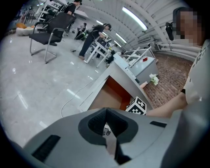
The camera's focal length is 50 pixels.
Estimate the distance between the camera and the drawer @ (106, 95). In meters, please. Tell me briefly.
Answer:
That's 0.41 m.
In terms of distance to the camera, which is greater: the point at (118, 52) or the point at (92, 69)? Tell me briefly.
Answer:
It's the point at (118, 52).
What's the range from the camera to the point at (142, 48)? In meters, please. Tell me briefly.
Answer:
The depth is 2.33 m.
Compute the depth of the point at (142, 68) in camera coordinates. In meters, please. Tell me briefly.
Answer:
It's 1.11 m away.
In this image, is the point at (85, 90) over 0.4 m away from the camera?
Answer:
yes
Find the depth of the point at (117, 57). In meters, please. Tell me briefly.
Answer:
0.57 m from the camera.
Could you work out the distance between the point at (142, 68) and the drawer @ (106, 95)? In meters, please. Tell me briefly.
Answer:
roughly 1.28 m
